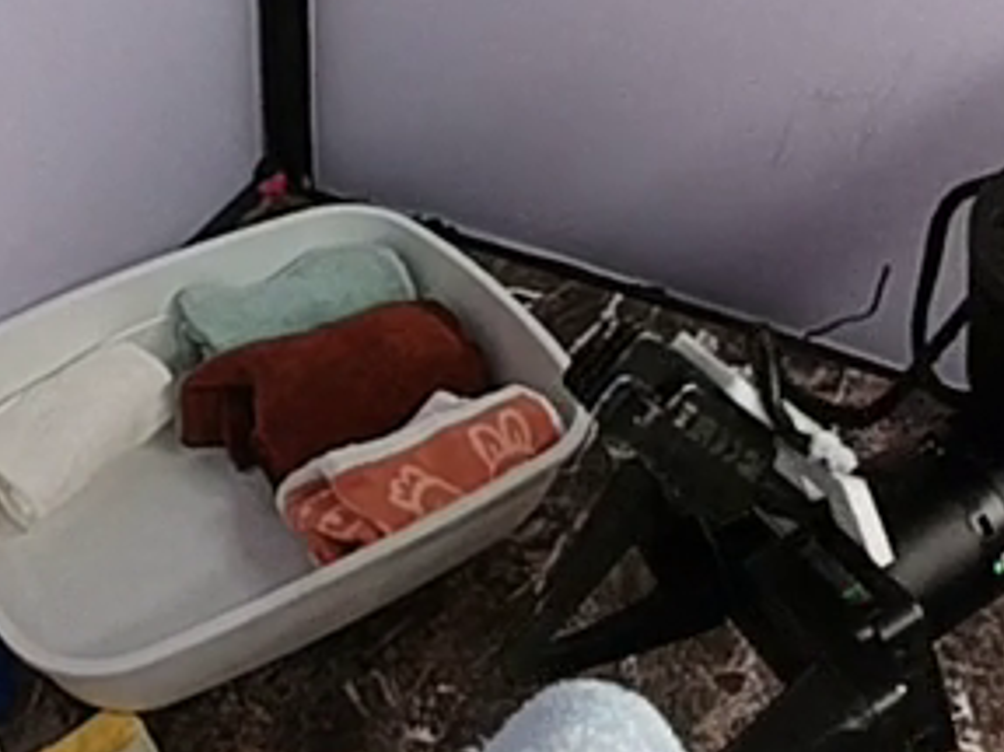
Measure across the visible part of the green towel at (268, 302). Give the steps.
True span ~ 15.4 cm
Edges: (174, 330), (403, 263)
Span in the image = sqrt((403 - 174)**2 + (330 - 263)**2) = 239 px
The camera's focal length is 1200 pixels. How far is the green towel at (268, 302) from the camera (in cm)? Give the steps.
Depth = focal length * true span / span in the image = 1200 * 15.4 / 239 = 77.3 cm
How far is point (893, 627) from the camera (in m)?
0.29
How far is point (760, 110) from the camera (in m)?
0.81
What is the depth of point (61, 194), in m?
0.75
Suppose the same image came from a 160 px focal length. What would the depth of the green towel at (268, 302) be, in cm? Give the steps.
Depth = focal length * true span / span in the image = 160 * 15.4 / 239 = 10.3 cm
